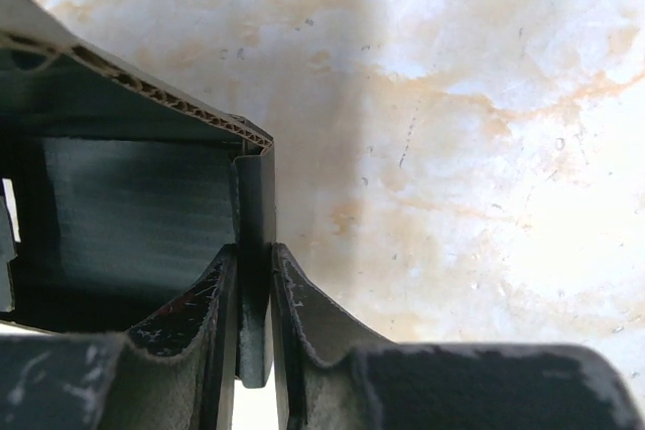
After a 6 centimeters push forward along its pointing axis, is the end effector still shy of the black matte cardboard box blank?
No.
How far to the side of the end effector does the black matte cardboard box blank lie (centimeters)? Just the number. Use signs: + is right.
-4.2
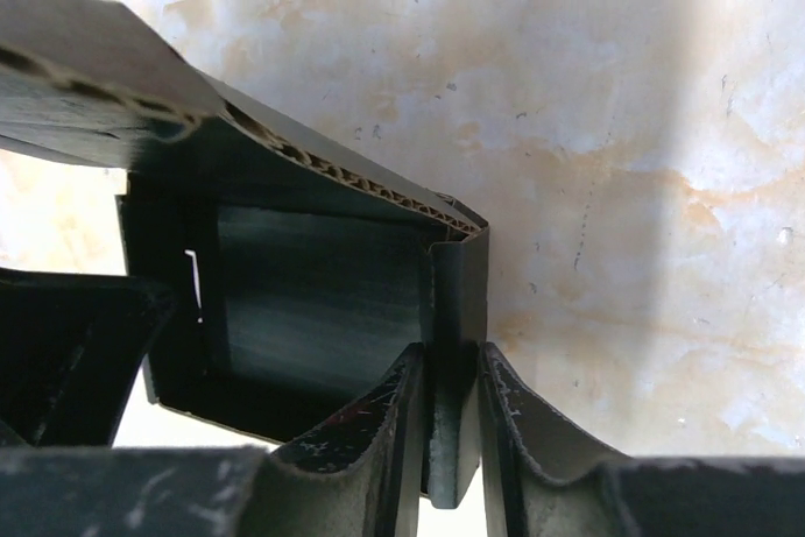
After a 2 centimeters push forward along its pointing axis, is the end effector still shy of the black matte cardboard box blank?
Yes.
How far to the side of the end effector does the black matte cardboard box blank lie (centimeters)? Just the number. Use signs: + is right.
-4.5
